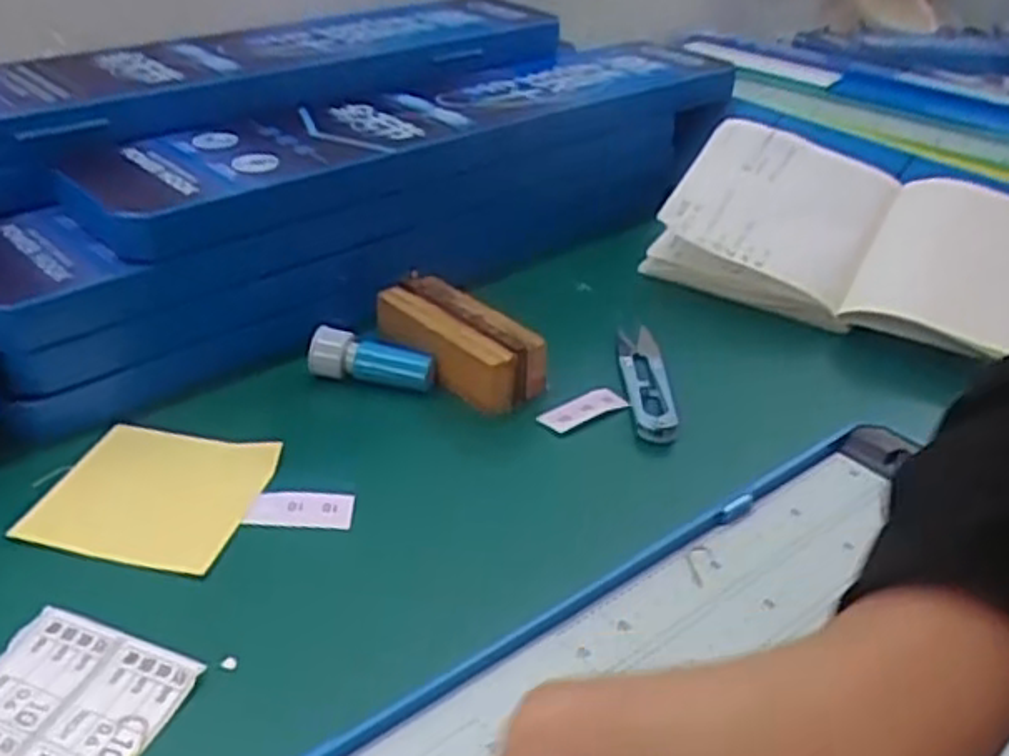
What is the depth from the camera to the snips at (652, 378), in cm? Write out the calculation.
Opposite edges: (639, 325), (671, 442)
Physical size across the line of sight ~ 6.1 cm
Apparent size = sqrt((671 - 639)**2 + (442 - 325)**2) = 121 px
Focal length ~ 960 px
Depth = focal length * physical size / apparent size = 960 * 6.1 / 121 = 48.4 cm
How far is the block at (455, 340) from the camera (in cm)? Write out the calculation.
Opposite edges: (377, 295), (542, 392)
Physical size across the line of sight ~ 9.7 cm
Apparent size = sqrt((542 - 377)**2 + (392 - 295)**2) = 191 px
Depth = focal length * physical size / apparent size = 960 * 9.7 / 191 = 48.8 cm
